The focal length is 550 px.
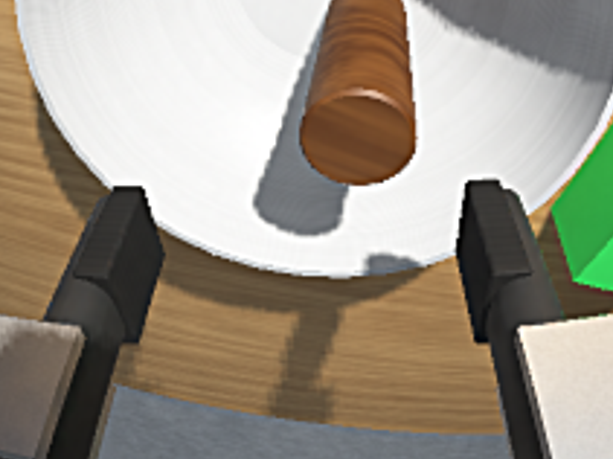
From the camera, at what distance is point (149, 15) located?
0.592ft

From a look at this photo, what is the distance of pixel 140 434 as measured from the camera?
8.034 feet

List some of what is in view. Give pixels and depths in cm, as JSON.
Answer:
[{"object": "cylinder", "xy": [361, 88], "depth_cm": 12.2}]

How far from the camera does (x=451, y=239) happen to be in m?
0.18

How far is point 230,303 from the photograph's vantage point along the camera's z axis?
1.080ft
